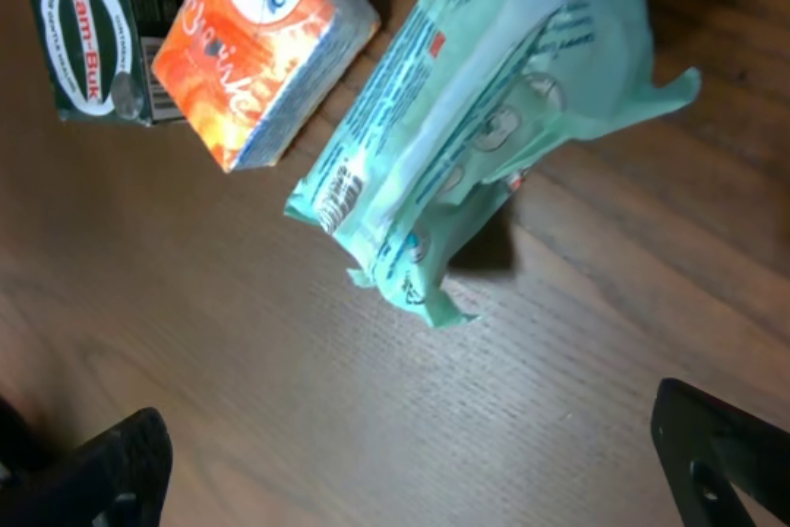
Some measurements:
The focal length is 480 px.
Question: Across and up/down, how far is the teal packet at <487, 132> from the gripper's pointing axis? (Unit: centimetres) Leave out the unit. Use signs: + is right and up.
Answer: (+2.2, +5.2)

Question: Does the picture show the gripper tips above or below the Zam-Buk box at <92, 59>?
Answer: below

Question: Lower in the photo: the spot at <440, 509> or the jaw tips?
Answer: the spot at <440, 509>

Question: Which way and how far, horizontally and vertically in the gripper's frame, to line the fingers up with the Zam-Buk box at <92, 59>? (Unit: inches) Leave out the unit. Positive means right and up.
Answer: (-4.8, +2.6)

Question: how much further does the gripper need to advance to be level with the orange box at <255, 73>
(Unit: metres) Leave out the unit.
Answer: 0.086

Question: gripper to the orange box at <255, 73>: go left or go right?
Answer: left

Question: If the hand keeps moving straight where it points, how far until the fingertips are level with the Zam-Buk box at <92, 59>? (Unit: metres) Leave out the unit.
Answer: 0.132

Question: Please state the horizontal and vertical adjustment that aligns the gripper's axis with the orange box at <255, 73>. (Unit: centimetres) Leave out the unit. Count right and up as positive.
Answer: (-4.4, +6.3)

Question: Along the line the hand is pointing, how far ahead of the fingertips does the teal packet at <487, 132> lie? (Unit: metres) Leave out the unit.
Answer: 0.045

